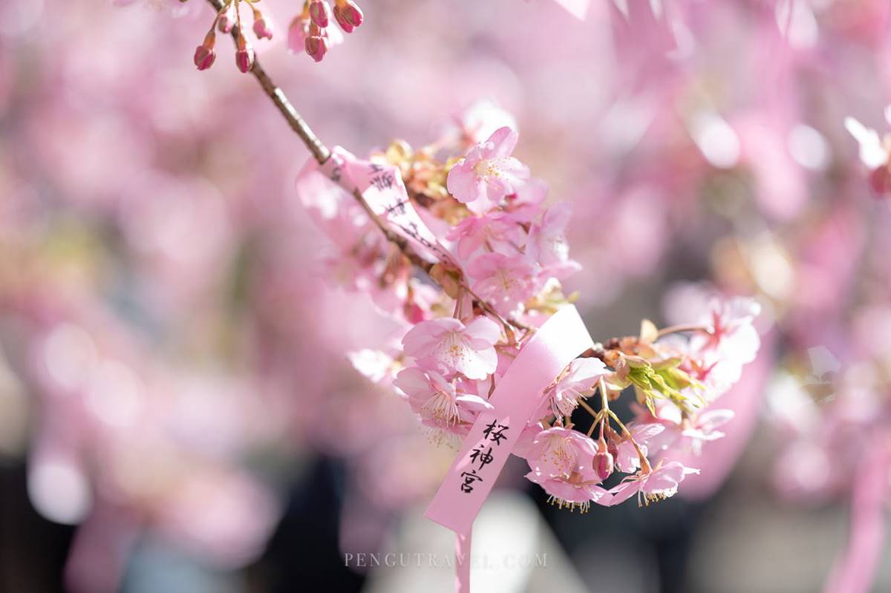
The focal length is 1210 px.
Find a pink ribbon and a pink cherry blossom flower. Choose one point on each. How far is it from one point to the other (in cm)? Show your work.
Pink ribbon: pixel (504, 430), depth ≈ 40.3 cm
Pink cherry blossom flower: pixel (439, 401), depth ≈ 40.8 cm
Offset in the image plane ≈ 2.4 cm
Depth offset = 40.8 − 40.3 = 0.5 cm
Straight-line distance = √(offset in the image plane² + depth offset²) = √(2.4² + 0.5²) = 2.5 cm
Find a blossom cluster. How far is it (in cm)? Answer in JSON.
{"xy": [511, 309], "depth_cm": 43.0}
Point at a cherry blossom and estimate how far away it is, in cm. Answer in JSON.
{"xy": [454, 346], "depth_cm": 40.3}
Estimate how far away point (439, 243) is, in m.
0.427
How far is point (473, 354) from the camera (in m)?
0.402
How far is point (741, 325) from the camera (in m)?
0.443
